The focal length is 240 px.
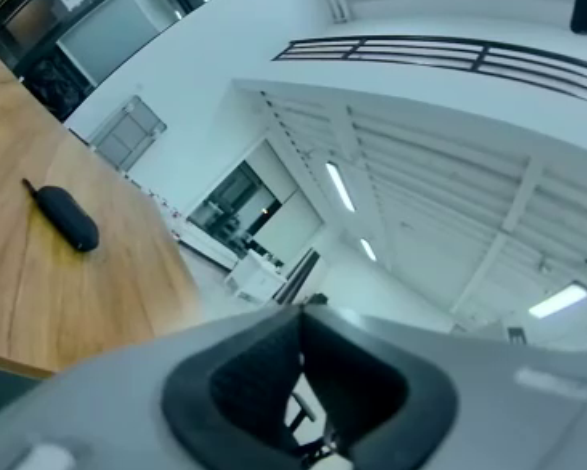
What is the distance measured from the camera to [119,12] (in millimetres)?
1806

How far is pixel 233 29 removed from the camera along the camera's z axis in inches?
97.71

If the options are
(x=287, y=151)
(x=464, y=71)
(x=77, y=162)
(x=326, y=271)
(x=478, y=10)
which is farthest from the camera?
(x=326, y=271)

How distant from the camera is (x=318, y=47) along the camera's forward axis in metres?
2.570

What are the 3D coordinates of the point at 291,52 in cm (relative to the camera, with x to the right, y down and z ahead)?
(-3.7, -259.9, 284.3)

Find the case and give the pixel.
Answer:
[66,218]

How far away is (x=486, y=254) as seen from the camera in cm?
222.8

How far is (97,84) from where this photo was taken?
2.153 m

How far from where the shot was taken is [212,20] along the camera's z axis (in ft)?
7.503

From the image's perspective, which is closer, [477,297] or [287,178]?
[477,297]

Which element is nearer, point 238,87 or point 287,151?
point 238,87

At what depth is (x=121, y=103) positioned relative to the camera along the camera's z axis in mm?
2284

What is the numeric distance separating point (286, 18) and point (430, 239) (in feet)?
12.578

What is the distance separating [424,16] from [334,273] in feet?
16.890

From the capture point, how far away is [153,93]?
7.989 ft

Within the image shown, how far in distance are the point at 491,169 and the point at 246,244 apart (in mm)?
4178

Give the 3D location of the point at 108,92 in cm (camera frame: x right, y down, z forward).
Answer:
(-224.2, -160.0, 213.7)

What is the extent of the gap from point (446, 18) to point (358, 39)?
1241mm
